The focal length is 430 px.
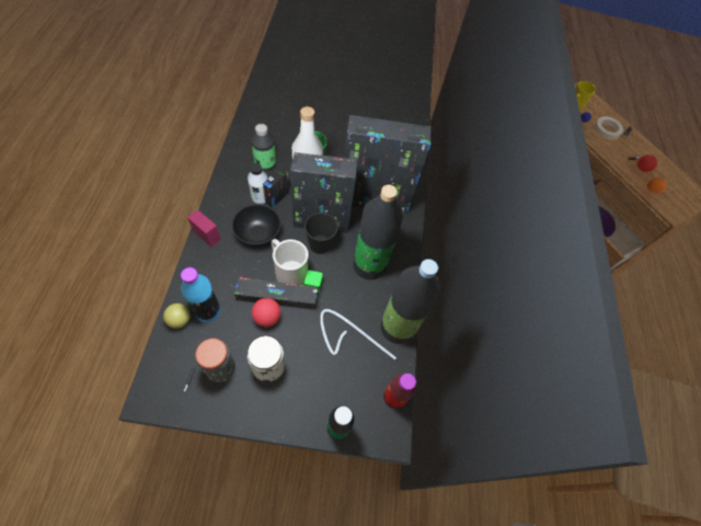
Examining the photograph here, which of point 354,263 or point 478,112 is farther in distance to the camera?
point 478,112

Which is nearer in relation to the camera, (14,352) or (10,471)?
(10,471)

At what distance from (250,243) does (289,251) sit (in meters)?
0.10

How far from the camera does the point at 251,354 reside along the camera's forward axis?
88.4cm

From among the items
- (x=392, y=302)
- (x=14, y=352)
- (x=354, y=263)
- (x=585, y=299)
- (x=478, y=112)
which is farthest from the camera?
(x=14, y=352)

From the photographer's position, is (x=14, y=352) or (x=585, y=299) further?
(x=14, y=352)

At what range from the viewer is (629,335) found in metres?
2.12

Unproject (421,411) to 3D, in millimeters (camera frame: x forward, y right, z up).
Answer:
(1539, 254, -534)

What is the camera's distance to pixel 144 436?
67.32 inches

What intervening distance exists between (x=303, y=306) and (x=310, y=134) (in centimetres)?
41.0

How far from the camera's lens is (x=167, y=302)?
1.03 metres

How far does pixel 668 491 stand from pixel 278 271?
4.621ft

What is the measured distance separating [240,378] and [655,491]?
134.9cm

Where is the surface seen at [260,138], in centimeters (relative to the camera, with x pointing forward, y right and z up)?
(115.9, -24.5, 33.7)

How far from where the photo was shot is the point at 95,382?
1792 millimetres

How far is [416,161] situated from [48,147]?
7.531ft

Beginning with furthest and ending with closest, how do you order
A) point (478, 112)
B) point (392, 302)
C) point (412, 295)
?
1. point (478, 112)
2. point (392, 302)
3. point (412, 295)

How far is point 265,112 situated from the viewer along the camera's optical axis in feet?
4.50

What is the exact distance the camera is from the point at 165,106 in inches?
102.10

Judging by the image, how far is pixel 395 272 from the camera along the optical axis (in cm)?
112.9

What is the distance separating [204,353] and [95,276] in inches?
58.03

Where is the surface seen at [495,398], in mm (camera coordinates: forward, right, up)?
(891, 302, -282)

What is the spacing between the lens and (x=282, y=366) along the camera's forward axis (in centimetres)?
93.4
